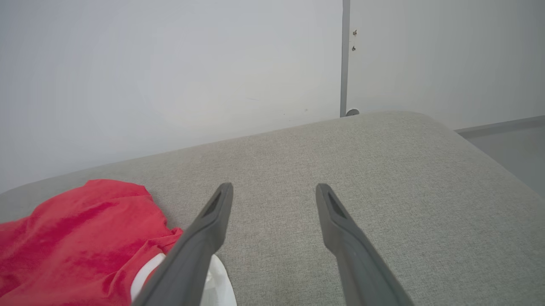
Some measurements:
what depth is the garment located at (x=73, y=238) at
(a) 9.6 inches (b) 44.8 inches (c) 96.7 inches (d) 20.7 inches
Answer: a
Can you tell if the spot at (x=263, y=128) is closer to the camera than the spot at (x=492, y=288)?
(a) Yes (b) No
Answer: b
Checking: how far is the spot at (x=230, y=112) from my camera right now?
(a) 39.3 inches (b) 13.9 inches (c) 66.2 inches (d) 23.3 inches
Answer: d
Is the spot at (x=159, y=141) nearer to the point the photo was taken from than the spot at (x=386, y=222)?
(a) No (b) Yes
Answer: a
